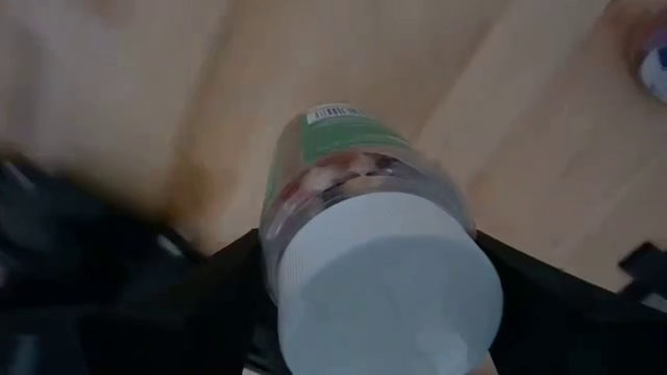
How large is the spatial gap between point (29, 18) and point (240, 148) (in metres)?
0.149

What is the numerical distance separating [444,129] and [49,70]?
0.264 m

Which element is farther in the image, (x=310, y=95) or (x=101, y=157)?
(x=101, y=157)

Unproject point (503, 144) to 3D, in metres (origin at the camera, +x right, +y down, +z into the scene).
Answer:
(0.111, -0.031, 0.222)

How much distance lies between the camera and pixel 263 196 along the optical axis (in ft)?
0.817

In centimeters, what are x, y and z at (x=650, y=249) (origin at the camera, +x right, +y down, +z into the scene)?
(22.9, 4.3, 24.3)

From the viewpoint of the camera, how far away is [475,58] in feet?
0.663

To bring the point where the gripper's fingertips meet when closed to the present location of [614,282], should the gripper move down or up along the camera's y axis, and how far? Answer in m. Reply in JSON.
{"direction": "down", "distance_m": 0.053}

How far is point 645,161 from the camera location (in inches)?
8.68

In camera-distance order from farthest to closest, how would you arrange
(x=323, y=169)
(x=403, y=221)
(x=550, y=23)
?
(x=550, y=23) → (x=323, y=169) → (x=403, y=221)

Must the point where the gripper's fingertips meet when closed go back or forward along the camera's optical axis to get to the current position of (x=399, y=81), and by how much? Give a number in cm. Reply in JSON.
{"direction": "forward", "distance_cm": 10.1}

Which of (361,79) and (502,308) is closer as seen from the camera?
(502,308)

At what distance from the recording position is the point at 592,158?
222 mm

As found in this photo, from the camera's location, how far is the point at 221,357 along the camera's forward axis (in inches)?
2.90

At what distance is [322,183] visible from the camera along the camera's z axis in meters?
0.092

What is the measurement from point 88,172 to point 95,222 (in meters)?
0.040

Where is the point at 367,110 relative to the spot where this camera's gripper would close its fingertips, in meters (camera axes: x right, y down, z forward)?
(0.010, -0.071, 0.109)

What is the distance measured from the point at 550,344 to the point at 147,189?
0.263m

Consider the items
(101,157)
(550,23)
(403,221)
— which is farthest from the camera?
(101,157)

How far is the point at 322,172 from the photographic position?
0.096 meters

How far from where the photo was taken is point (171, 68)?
0.708ft

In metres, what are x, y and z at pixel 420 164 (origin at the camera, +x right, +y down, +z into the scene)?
(0.026, -0.008, 0.103)

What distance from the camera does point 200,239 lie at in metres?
0.267

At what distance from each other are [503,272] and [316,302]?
4.6 cm

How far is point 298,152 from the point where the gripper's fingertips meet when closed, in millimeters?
40

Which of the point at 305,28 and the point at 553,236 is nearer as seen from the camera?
the point at 305,28

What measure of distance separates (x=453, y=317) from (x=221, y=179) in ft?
0.668
